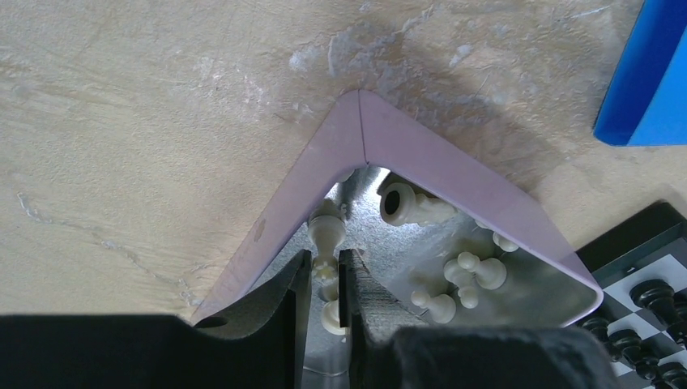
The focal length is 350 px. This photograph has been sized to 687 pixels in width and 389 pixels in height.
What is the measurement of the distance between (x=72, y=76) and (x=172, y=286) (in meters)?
0.116

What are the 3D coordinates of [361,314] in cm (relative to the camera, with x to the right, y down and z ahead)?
(0.3, 2.6, 7.8)

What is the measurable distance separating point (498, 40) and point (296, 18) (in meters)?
0.068

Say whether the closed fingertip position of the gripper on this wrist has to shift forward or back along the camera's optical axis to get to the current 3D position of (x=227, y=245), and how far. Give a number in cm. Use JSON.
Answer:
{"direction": "forward", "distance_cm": 2.6}

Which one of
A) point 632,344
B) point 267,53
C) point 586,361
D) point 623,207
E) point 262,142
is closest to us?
point 586,361

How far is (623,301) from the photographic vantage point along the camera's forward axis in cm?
18.0

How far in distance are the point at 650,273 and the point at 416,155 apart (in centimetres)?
15.0

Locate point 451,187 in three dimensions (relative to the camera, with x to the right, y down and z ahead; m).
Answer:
(0.030, -0.003, 0.100)

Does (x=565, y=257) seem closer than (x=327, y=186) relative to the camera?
No

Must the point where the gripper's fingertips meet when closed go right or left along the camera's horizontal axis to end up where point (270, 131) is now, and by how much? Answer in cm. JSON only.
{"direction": "left", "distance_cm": 2.3}

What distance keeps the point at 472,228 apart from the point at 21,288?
247 mm

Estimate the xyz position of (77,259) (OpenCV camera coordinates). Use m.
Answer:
(-0.142, 0.032, 0.180)

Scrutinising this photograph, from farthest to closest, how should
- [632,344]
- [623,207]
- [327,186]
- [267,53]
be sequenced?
1. [632,344]
2. [623,207]
3. [267,53]
4. [327,186]

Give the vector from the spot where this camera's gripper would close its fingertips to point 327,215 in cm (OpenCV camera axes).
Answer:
(-0.2, -1.7, 0.9)

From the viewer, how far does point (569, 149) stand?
5.66 inches

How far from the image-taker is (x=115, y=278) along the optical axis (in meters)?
0.189

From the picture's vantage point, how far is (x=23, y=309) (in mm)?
205

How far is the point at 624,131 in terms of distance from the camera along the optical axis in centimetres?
12.1

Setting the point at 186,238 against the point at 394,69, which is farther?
the point at 186,238

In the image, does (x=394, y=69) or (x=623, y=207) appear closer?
(x=394, y=69)

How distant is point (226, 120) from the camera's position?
134 millimetres

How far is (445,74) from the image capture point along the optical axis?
124mm

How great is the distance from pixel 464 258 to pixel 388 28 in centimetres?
10.8

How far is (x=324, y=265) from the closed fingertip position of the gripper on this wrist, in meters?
0.008

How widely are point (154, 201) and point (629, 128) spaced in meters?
0.191

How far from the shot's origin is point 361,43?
118mm

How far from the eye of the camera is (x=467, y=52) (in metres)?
0.120
